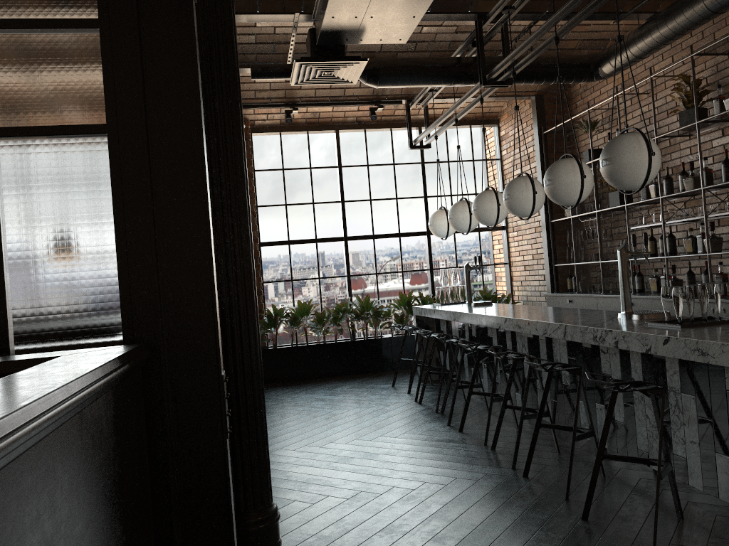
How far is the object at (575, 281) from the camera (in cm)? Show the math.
Opposite edges: (574, 272), (576, 293)
Real span ≈ 26.5 cm
Apparent span = sqrt((576 - 574)^2 + (293 - 272)^2) = 21 px
Focal length ≈ 630 px
Distance from the camera = focal length * real span / apparent span = 630 * 26.5 / 21 = 795.0 cm
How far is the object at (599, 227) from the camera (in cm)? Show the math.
Opposite edges: (597, 217), (600, 239)
Real span ≈ 25.2 cm
Apparent span = sqrt((600 - 597)^2 + (239 - 217)^2) = 22 px
Distance from the camera = focal length * real span / apparent span = 630 * 25.2 / 22 = 721.6 cm
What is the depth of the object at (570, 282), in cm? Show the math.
Opposite edges: (570, 270), (570, 292)
Real span ≈ 28.4 cm
Apparent span = 292 - 270 = 22 px
Distance from the camera = focal length * real span / apparent span = 630 * 28.4 / 22 = 813.3 cm
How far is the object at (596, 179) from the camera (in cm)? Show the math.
Opposite edges: (595, 167), (599, 188)
Real span ≈ 24.7 cm
Apparent span = sqrt((599 - 595)^2 + (188 - 167)^2) = 21 px
Distance from the camera = focal length * real span / apparent span = 630 * 24.7 / 21 = 741.0 cm
